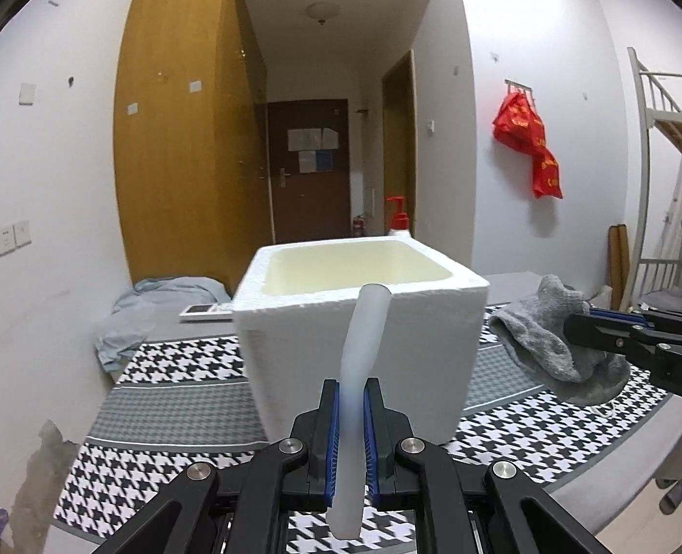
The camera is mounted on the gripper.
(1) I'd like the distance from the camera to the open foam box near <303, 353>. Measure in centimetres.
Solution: Looks like 18.3 centimetres.
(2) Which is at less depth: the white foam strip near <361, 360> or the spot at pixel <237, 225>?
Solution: That would be the white foam strip near <361, 360>.
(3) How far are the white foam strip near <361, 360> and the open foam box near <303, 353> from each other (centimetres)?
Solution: Around 7.9 centimetres, point to point.
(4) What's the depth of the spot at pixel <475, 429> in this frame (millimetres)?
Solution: Around 254 millimetres.
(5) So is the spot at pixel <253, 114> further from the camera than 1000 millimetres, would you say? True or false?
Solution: true
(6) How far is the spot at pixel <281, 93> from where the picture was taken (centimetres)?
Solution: I'd estimate 335.1 centimetres.
